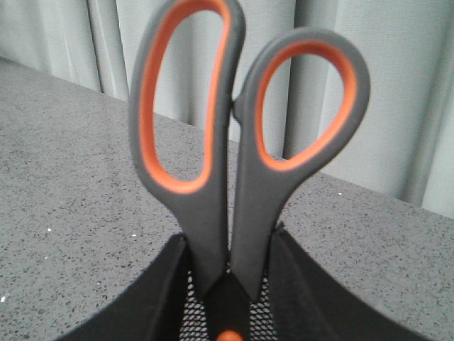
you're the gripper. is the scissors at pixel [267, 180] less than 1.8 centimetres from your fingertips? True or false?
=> false
